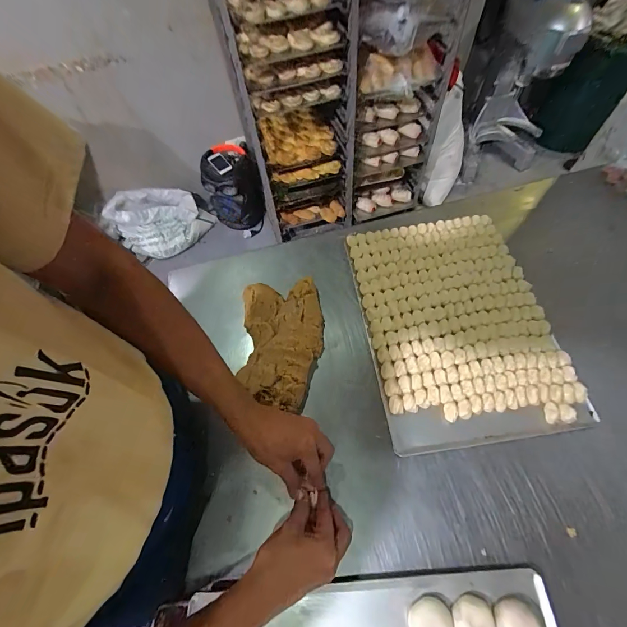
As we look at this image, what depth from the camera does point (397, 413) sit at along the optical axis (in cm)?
56.3

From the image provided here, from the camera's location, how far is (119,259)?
37.5 cm

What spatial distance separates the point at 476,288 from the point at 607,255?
13.48 inches

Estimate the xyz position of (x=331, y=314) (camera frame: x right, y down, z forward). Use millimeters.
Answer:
(37, 2, 663)

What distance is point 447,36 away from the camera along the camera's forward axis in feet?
5.50

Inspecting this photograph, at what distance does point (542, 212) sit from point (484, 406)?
0.56 meters

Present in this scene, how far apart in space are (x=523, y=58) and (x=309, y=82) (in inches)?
58.66

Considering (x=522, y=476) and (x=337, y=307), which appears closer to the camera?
(x=522, y=476)

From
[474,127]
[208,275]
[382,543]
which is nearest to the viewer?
[382,543]

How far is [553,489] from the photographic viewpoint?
1.659 ft

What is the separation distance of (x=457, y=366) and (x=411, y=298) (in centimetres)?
15.8

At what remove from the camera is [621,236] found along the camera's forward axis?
741 mm

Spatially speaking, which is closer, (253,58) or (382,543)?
(382,543)

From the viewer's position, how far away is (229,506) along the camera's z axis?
513mm

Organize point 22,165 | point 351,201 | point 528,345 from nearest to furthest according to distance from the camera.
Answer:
point 22,165
point 528,345
point 351,201

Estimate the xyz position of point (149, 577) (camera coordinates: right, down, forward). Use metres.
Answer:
(-0.227, 0.367, 0.454)

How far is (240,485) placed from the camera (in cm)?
52.8

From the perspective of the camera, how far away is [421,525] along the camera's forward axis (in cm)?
48.7

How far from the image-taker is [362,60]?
1.30m

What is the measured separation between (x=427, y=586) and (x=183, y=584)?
1.097ft

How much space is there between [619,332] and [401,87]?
1.26 m

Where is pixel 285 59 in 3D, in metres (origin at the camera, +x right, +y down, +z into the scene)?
(-0.102, -0.913, 1.174)

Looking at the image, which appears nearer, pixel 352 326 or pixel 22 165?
pixel 22 165
